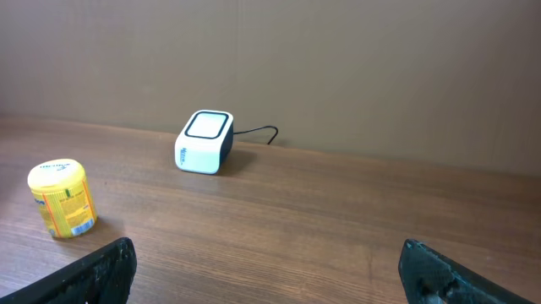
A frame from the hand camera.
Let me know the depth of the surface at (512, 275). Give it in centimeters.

32.8 centimeters

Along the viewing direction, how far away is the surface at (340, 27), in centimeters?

53.7 centimeters

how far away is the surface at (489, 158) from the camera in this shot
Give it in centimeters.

57.8 centimeters

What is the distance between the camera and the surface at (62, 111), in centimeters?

76.0 centimeters

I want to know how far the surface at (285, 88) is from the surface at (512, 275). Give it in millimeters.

478 millimeters

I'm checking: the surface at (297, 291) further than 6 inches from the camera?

Yes

